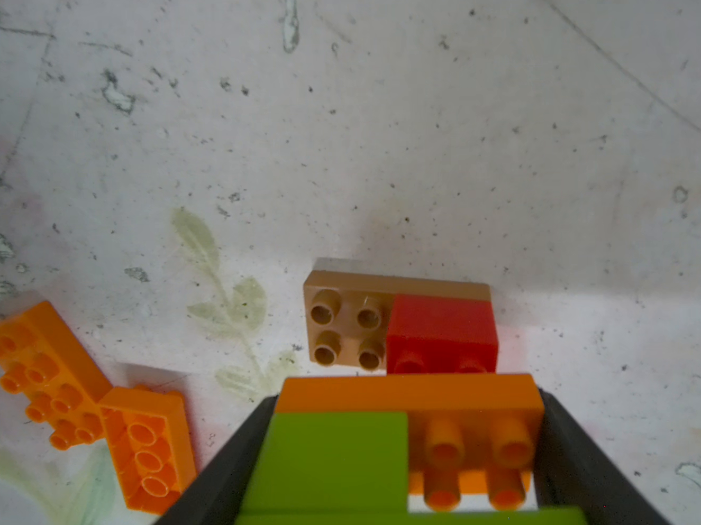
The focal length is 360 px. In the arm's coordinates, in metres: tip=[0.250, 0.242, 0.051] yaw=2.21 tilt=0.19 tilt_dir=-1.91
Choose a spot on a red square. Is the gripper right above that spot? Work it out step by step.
Red square: pixel (442, 332)
Going straight down, the gripper lands at: (405, 415)
Gap right in the image ≈ 0.008 m
Gap up in the image ≈ 0.016 m
Image right, in the arm's axes = (cos(yaw), sin(yaw)) = (cos(2.21), sin(2.21)) = (-0.597, 0.803)
Image up, in the arm's axes = (-sin(yaw), cos(yaw)) = (-0.803, -0.597)
Move = gap right × image right + gap up × image up = 0.008 × (-0.597, 0.803) + 0.016 × (-0.803, -0.597) = (-0.018, -0.003) m
New position = tip + move = (0.250, 0.242) + (-0.018, -0.003) = (0.232, 0.239) m
Distance to move = √((-0.018)² + (-0.003)²) = 0.018 m
Lined up (within 0.02 m)? 0.018 < 0.02, so yes
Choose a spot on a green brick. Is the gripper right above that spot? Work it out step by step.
Green brick: pixel (332, 462)
Going straight down, the gripper lands at: (405, 415)
Gap right in the image ≈ -0.013 m
Gap up in the image ≈ 0.010 m (as if seen from straight overhead; perspective puts the point's pixel below the landing spot)
Image right, in the arm's axes = (cos(yaw), sin(yaw)) = (cos(2.21), sin(2.21)) = (-0.597, 0.803)
Image up, in the arm's axes = (-sin(yaw), cos(yaw)) = (-0.803, -0.597)
Move = gap right × image right + gap up × image up = -0.013 × (-0.597, 0.803) + 0.010 × (-0.803, -0.597) = (0.000, -0.016) m
New position = tip + move = (0.250, 0.242) + (0.000, -0.016) = (0.250, 0.226) m
Distance to move = √(0.000² + (-0.016)²) = 0.016 m
Lined up (within 0.02 m)? 0.016 < 0.02, so yes
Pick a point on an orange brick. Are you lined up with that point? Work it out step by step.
Orange brick: pixel (46, 363)
Going straight down, the gripper lands at: (405, 415)
Gap right in the image ≈ -0.154 m
Gap up in the image ≈ -0.024 m (as if seen from straight overhead; perspective puts the point's pixel above the landing spot)
Image right, in the arm's axes = (cos(yaw), sin(yaw)) = (cos(2.21), sin(2.21)) = (-0.597, 0.803)
Image up, in the arm's axes = (-sin(yaw), cos(yaw)) = (-0.803, -0.597)
Move = gap right × image right + gap up × image up = -0.154 × (-0.597, 0.803) + (-0.024) × (-0.803, -0.597) = (0.111, -0.109) m
New position = tip + move = (0.250, 0.242) + (0.111, -0.109) = (0.361, 0.133) m
Distance to move = √(0.111² + (-0.109)²) = 0.156 m
Lined up (within 0.02 m)? 0.156 ≥ 0.02, so no
